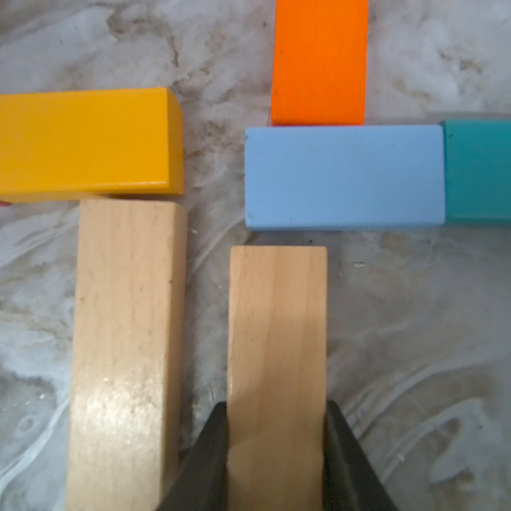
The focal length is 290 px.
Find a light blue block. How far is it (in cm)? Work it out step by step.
Pixel: (329, 178)
Opposite edges: (245, 178), (444, 176)
Size in pixels = sqrt((444 - 245)**2 + (178 - 176)**2) = 199 px
Real size ~ 5.9 cm
Distance from the camera = focal length * real size / size in pixels = 290 * 5.9 / 199 = 8.6 cm
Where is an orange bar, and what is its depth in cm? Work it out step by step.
Pixel: (320, 36)
Opposite edges: (273, 60), (365, 64)
Size in pixels = sqrt((365 - 273)**2 + (64 - 60)**2) = 92 px
Real size ~ 2.8 cm
Distance from the camera = focal length * real size / size in pixels = 290 * 2.8 / 92 = 8.8 cm
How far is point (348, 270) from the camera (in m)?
0.100
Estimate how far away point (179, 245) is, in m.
0.092
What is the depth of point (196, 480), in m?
0.064
